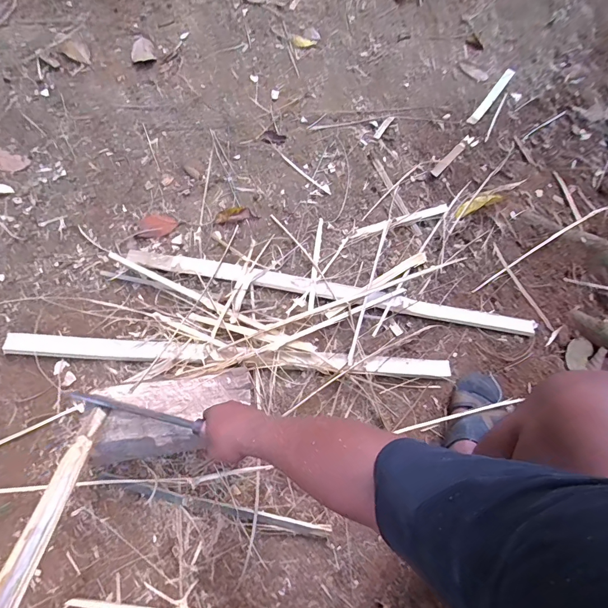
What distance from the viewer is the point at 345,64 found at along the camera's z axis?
113.3 centimetres

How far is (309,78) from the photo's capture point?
43.48 inches

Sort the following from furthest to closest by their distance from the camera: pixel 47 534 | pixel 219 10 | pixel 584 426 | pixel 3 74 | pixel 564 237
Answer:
pixel 219 10 > pixel 3 74 > pixel 564 237 > pixel 47 534 > pixel 584 426

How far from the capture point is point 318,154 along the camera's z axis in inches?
38.81

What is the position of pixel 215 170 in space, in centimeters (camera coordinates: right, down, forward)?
(-21.6, -32.8, 93.9)

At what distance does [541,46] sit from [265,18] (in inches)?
35.72

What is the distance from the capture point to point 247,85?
1079 millimetres

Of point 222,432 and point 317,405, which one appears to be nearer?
point 222,432

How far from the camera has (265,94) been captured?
1066mm

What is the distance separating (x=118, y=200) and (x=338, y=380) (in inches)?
26.11

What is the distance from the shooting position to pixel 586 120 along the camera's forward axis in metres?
1.188

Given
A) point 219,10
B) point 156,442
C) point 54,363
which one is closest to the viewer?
point 156,442

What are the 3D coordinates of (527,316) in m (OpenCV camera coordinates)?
(0.511, 0.029, 0.874)

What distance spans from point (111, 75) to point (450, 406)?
3.988 ft

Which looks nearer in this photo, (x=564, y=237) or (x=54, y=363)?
(x=54, y=363)

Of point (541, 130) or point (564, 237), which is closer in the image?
point (564, 237)

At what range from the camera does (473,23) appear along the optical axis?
1271mm

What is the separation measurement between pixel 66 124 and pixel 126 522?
37.17 inches

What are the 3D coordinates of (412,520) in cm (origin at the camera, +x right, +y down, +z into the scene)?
(7.8, 15.6, 27.5)

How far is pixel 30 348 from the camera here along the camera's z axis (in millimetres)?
756

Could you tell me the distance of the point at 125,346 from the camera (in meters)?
0.777

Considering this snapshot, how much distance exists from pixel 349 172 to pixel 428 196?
222 millimetres

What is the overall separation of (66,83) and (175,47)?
317 millimetres
